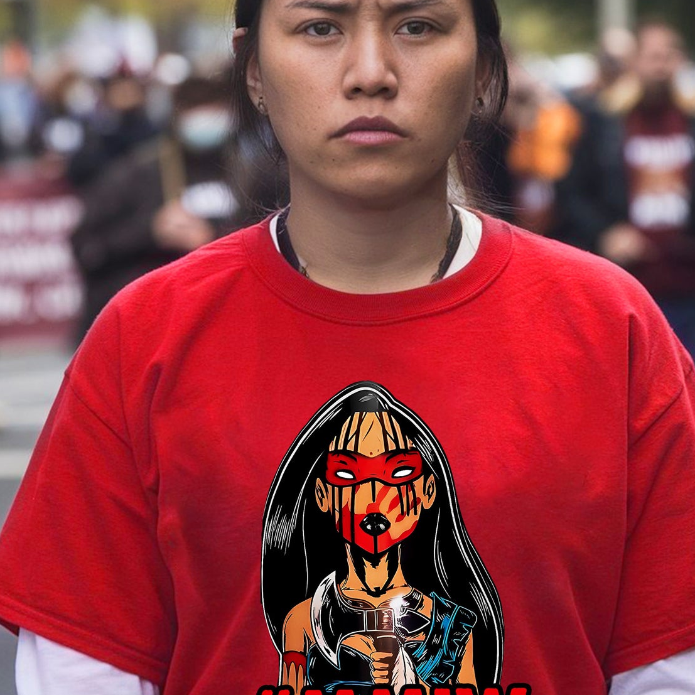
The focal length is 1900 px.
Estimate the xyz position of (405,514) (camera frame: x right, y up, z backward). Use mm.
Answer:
(60, -172, -1959)

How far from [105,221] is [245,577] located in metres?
5.44

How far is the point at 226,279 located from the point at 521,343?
0.32 meters

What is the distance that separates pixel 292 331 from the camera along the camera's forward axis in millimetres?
1987

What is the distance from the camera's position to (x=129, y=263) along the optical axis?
7.30 meters

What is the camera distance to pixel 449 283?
78.7 inches

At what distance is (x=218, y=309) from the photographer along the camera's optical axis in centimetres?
202

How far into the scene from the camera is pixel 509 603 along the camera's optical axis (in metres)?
1.94

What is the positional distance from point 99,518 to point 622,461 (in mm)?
552

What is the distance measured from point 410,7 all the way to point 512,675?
69 centimetres

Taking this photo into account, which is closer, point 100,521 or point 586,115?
point 100,521

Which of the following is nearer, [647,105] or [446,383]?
[446,383]

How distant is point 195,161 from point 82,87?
15.7 metres

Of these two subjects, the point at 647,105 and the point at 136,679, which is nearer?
the point at 136,679

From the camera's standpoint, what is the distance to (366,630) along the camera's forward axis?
77.5 inches

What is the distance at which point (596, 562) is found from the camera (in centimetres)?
196

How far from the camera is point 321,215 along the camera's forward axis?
205 centimetres

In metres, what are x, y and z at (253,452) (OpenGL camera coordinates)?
(-0.10, -0.11, -1.95)

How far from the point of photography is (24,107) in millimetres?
25121

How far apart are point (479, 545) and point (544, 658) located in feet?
0.46

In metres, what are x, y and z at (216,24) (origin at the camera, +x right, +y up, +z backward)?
(-0.18, 0.45, -2.63)
